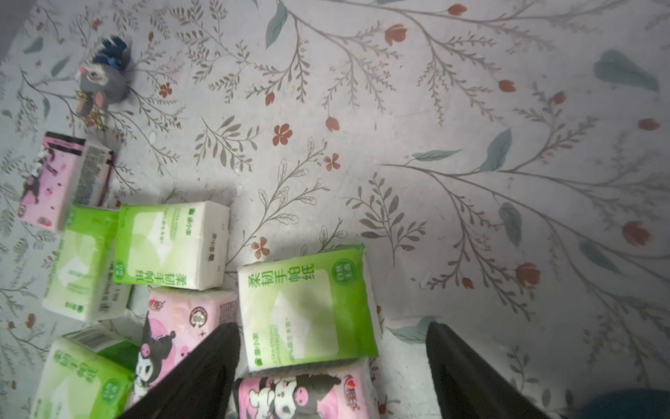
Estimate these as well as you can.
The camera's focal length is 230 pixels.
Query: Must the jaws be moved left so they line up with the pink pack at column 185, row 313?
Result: yes
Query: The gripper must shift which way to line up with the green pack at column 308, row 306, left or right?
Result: left
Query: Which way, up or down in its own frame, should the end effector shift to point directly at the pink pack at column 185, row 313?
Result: down
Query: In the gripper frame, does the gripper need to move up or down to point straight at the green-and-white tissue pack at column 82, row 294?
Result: down
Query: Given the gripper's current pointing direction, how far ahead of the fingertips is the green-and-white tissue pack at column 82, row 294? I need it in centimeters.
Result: 5.6 centimeters
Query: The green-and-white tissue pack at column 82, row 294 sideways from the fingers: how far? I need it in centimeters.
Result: 17.4 centimeters left
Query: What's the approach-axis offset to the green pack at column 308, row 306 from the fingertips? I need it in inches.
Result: 1.0 inches
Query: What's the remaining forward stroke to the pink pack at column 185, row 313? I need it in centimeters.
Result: 3.5 centimeters
